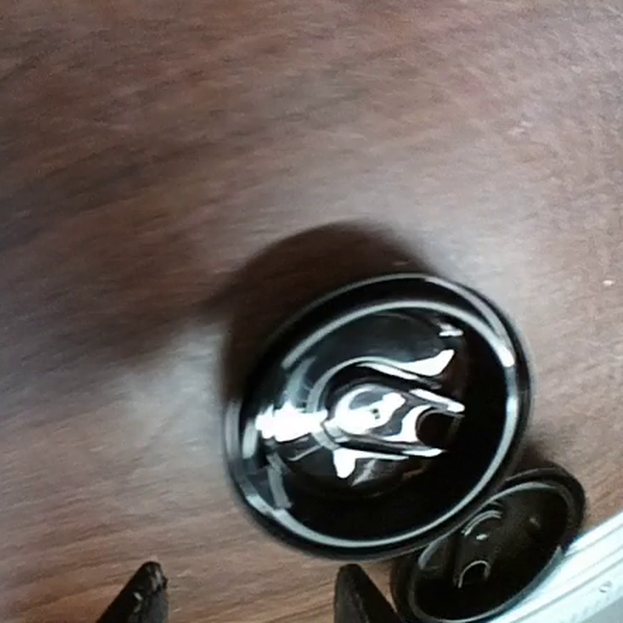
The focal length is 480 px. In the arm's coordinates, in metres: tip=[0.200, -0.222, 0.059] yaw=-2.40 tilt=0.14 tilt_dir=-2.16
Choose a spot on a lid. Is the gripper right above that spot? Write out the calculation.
Lid: pixel (451, 587)
Where the gripper would land: (235, 494)
Gap right in the picture ≈ 0.094 m
Gap up in the picture ≈ -0.081 m
Picture right, in the arm's axes = (cos(yaw), sin(yaw)) = (cos(-2.40), sin(-2.40)) = (-0.737, -0.675)
Picture up, in the arm's axes = (-sin(yaw), cos(yaw)) = (0.675, -0.737)
Move = gap right * picture right + gap up * picture up = 0.094 * (-0.737, -0.675) + (-0.081) * (0.675, -0.737) = (-0.124, -0.004) m
Target = tip + move = (0.200, -0.222) + (-0.124, -0.004) = (0.076, -0.226) m
Distance to move = sqrt((-0.124)^2 + (-0.004)^2) = 0.124 m
Lined up (within 0.02 m)? 0.124 >= 0.02, so no
